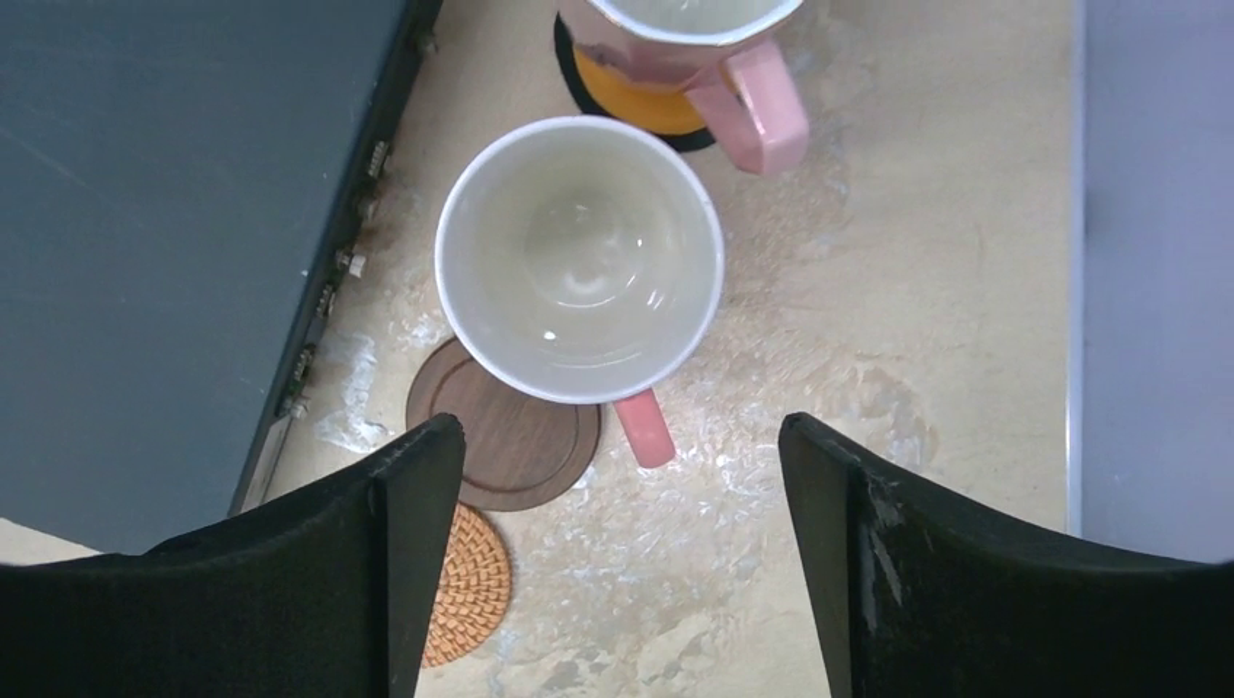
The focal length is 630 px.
Is a gripper opening of 20 centimetres wide enough to fit around the pink cup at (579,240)?
Yes
Take the pink cup as the reference point: in the frame, is the brown coaster at (533,436) up or down from it?
Down
